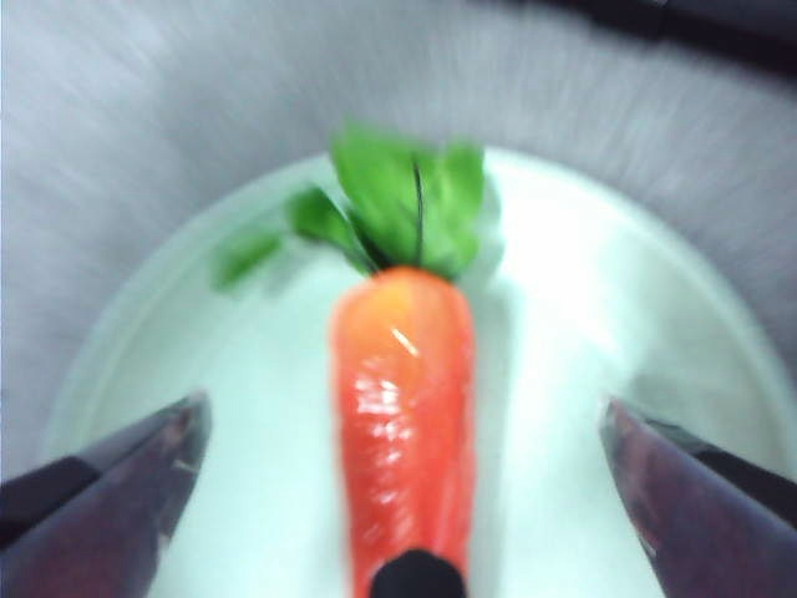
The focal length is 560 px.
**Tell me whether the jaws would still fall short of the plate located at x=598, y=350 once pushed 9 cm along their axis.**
Nope.

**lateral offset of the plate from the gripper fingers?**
5.7 cm right.

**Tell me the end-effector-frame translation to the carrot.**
0.1 cm left, 0.1 cm up and 0.2 cm forward.

